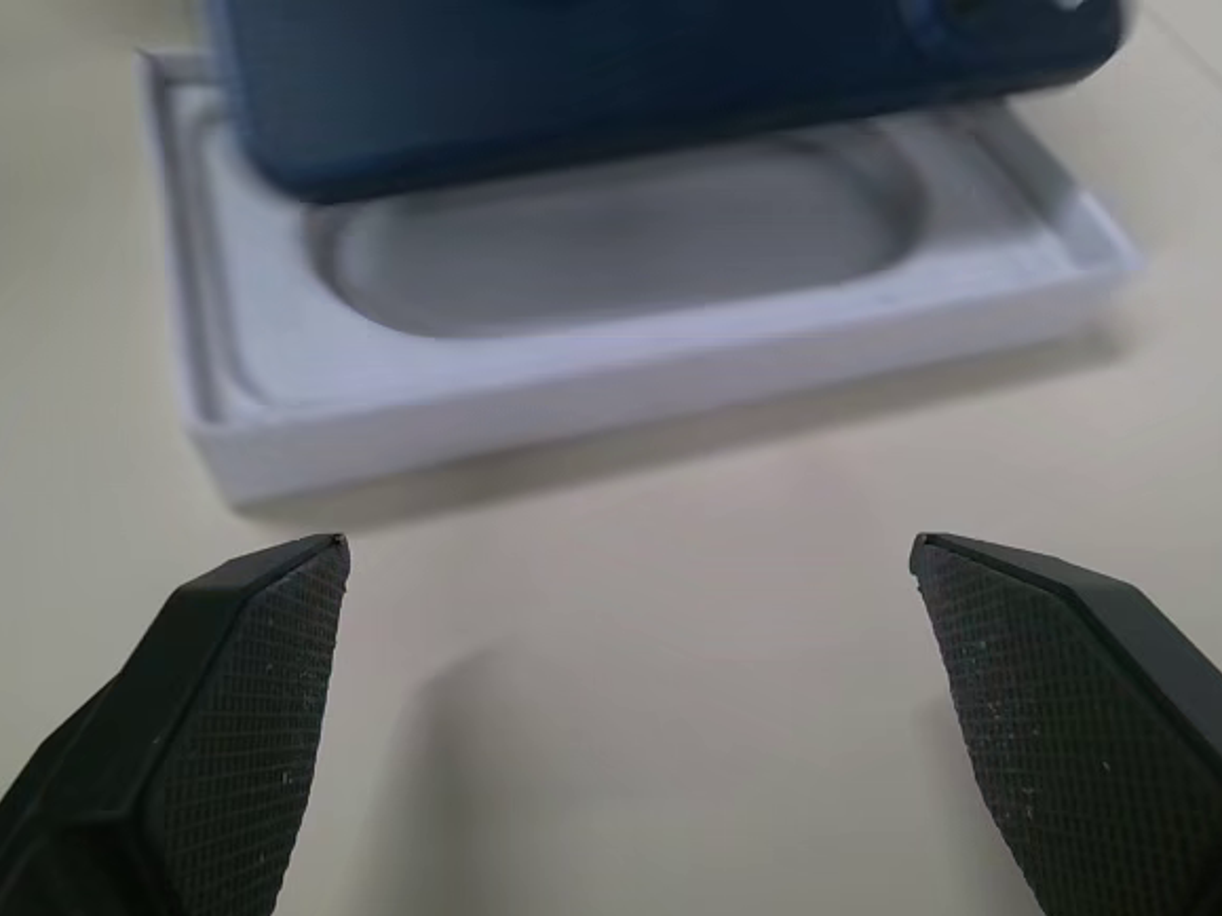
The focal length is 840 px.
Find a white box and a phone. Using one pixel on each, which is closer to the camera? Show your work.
White box: pixel (374, 338), depth ≈ 15.4 cm
Phone: pixel (374, 104), depth ≈ 12.6 cm
Compare the depths: 12.6 < 15.4
Closer: phone
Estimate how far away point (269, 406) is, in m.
0.14
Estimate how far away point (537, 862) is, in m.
0.11
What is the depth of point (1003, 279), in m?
0.17
